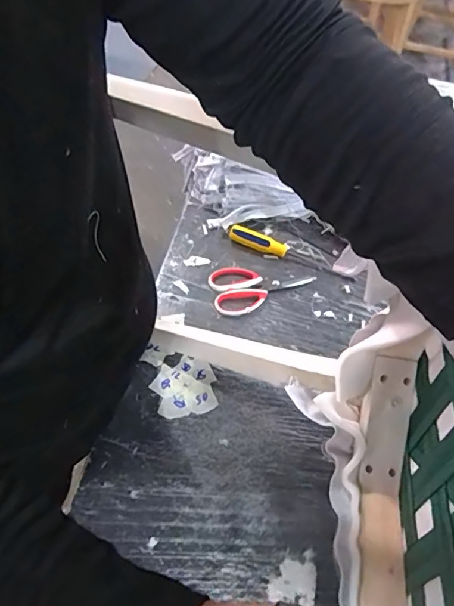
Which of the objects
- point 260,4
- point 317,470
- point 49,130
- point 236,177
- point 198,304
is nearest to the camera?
point 49,130

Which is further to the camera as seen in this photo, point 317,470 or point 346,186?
point 317,470

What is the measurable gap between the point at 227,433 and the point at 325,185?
51.1 centimetres

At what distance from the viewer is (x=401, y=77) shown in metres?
0.254

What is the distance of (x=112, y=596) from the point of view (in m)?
0.244

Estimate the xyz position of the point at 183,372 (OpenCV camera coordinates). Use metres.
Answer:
(-0.070, 0.112, 0.758)

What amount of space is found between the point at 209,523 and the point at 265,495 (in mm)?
86

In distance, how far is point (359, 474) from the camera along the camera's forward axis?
24.83 inches

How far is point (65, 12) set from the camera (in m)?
0.223

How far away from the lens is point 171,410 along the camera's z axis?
719 mm

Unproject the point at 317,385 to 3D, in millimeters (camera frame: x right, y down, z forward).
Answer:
(126, 115, 661)

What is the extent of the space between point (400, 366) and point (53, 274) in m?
0.464

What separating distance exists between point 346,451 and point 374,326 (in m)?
0.184

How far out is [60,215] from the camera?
29.0 centimetres

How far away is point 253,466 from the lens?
0.681 meters

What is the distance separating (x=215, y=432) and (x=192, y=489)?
8.8cm

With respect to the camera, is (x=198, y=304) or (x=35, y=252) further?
(x=198, y=304)

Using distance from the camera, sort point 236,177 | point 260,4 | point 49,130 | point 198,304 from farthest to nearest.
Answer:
point 236,177 → point 198,304 → point 260,4 → point 49,130

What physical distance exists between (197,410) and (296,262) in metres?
0.352

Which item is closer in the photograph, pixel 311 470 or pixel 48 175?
pixel 48 175

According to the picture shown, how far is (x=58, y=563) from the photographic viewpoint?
0.265 meters

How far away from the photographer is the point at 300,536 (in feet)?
2.063

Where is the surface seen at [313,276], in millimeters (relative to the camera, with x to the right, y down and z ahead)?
(162, -50, 885)
